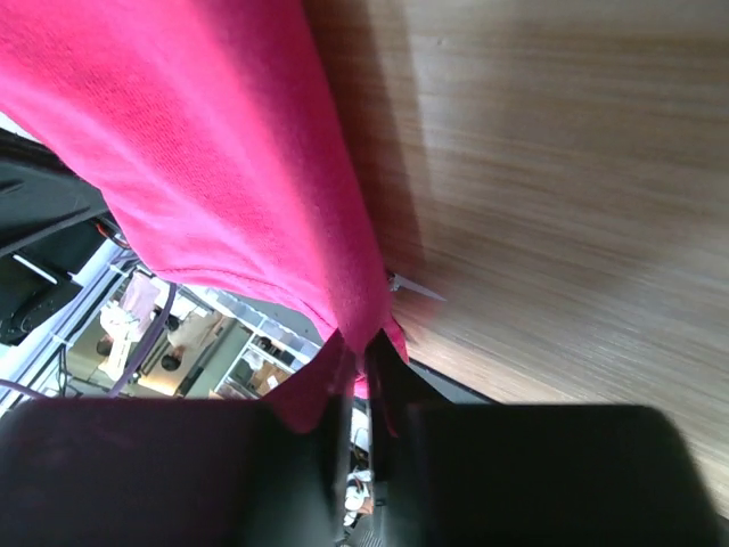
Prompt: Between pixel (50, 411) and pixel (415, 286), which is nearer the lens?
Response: Pixel (50, 411).

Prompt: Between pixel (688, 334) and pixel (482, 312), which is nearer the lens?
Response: Pixel (688, 334).

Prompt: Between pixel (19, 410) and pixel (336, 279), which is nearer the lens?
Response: Pixel (19, 410).

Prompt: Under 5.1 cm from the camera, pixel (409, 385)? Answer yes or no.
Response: No

